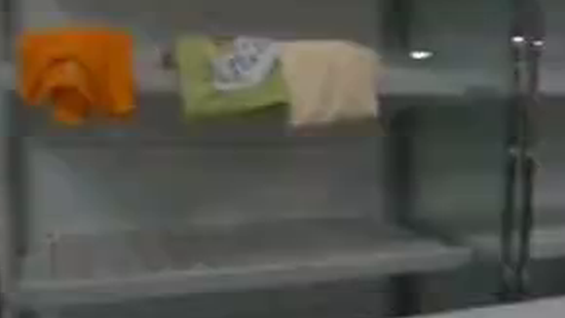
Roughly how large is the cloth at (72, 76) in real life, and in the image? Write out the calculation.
Real size ≈ 17.6 cm
Endpoints: (22, 76), (133, 76)
Size in the image = 133 - 22 = 111 px
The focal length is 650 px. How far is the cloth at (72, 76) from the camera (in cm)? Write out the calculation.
Depth = focal length × real size / size in the image = 650 × 17.6 / 111 = 103.1 cm
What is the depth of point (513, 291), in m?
1.317
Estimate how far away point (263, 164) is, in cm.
158.3
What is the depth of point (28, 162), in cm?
140.5
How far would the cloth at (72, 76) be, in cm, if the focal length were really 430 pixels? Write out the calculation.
Depth = focal length × real size / size in the image = 430 × 17.6 / 111 = 68.2 cm
